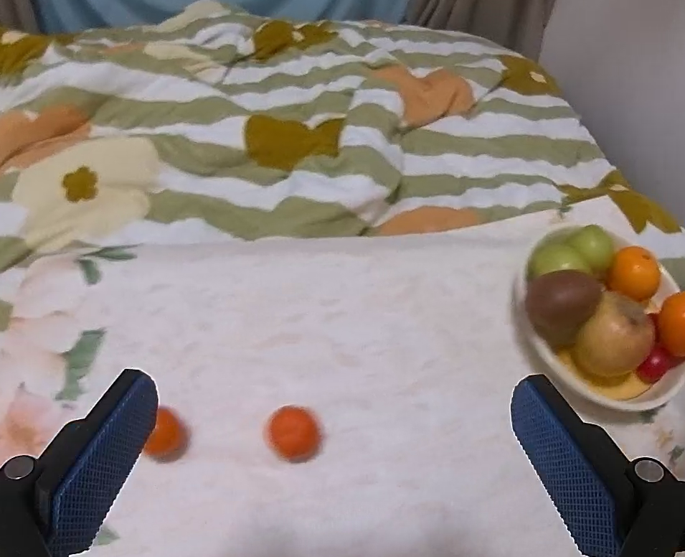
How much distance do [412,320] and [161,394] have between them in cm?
20.7

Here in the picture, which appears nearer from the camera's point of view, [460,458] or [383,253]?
[460,458]

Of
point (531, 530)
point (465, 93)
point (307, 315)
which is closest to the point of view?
point (531, 530)

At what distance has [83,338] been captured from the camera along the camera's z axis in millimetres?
319

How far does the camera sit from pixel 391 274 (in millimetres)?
386

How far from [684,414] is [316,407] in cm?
33.9

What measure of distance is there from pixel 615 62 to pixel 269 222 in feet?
3.260

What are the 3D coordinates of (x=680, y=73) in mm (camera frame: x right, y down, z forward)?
(757, -439, 688)

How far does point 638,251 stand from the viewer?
354mm

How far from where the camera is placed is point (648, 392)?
309 millimetres

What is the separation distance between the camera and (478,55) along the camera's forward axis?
103.7 centimetres

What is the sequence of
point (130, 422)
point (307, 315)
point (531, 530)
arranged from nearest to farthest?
point (130, 422) < point (531, 530) < point (307, 315)

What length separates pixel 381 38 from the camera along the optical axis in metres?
1.063

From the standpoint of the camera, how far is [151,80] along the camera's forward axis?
784 millimetres

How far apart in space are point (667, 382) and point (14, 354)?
0.565 m

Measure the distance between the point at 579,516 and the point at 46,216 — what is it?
0.769 meters

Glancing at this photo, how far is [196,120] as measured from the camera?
2.438ft

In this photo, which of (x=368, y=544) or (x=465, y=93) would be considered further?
(x=465, y=93)

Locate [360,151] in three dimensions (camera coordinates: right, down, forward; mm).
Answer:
(28, -198, 671)

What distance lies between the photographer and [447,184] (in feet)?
2.431

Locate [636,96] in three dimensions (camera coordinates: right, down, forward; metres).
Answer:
(0.735, -0.438, 0.851)

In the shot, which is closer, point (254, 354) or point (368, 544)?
point (368, 544)

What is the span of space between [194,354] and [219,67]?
2.714 ft
